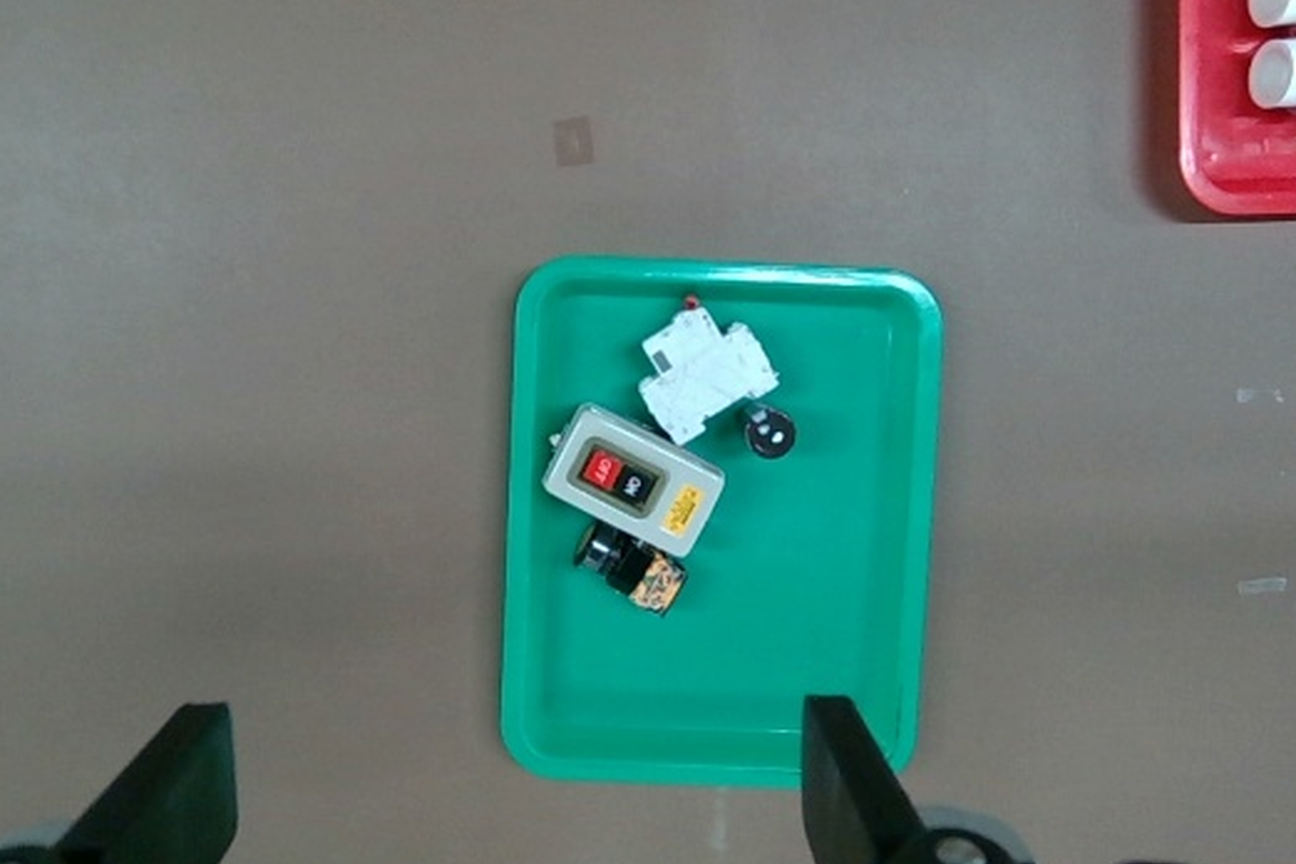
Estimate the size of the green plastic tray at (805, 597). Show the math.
Physical size: about 32.9 cm
Edges: (707, 784), (731, 263)
Apparent size = sqrt((731 - 707)^2 + (784 - 263)^2) = 522 px
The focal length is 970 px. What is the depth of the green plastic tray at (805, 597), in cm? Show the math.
Depth = focal length * physical size / apparent size = 970 * 32.9 / 522 = 61.1 cm
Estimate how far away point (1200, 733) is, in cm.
63.9
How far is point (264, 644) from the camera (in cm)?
63.0
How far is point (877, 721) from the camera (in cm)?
61.8
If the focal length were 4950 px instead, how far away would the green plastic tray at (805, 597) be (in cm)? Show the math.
Depth = focal length * physical size / apparent size = 4950 * 32.9 / 522 = 312.0 cm
